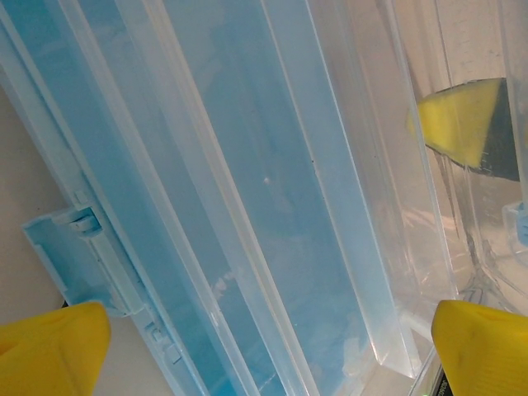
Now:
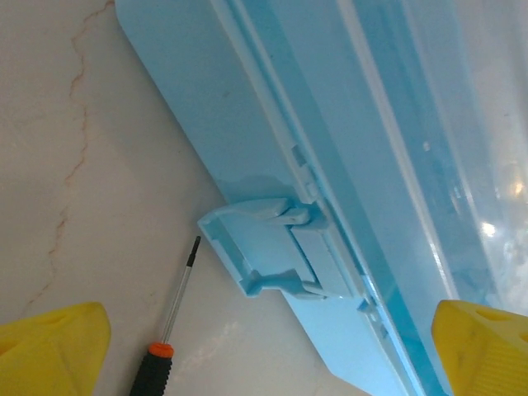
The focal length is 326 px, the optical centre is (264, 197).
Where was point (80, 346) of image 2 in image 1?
on the gripper
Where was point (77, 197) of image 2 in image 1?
out of view
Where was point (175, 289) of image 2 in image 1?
hidden
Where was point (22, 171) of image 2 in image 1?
out of view
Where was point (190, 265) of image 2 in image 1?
hidden
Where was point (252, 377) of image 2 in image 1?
out of view
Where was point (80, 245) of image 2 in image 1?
out of view
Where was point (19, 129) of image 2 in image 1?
out of view
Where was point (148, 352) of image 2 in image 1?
out of view
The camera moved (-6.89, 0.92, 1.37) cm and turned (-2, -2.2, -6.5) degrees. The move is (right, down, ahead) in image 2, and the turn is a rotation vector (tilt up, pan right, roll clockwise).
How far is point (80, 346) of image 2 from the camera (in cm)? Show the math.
Same point in image 1: it moves with the camera, so can't triangulate
Depth ≈ 8.2 cm
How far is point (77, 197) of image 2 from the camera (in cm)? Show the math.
Same point in image 1: out of view, so can't triangulate
Depth ≈ 12.9 cm
